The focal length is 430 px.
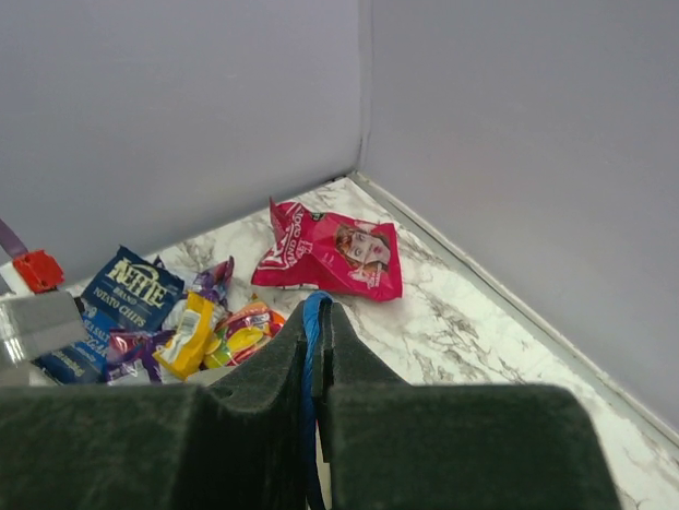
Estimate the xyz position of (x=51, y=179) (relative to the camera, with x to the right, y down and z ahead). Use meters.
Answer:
(-0.411, -0.108, 0.606)

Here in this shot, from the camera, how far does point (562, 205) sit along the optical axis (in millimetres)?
561

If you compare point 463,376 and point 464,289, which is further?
point 464,289

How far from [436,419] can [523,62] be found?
59.8cm

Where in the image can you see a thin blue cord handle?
(311, 342)

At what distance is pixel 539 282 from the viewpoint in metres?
0.644

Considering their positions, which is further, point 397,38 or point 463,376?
point 397,38

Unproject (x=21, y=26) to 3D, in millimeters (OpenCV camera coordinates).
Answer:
(-367, -263, 491)

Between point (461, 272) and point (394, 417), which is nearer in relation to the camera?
point (394, 417)

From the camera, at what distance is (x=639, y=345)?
54.5 centimetres

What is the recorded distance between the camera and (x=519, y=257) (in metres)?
0.657

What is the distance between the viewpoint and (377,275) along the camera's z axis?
68.0 cm

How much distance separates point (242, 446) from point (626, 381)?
2.257 feet

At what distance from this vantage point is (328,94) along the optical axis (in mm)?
789

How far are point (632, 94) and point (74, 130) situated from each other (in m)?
0.684

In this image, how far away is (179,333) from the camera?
542 millimetres

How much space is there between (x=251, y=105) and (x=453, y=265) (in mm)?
435

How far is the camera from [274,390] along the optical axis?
0.074 m
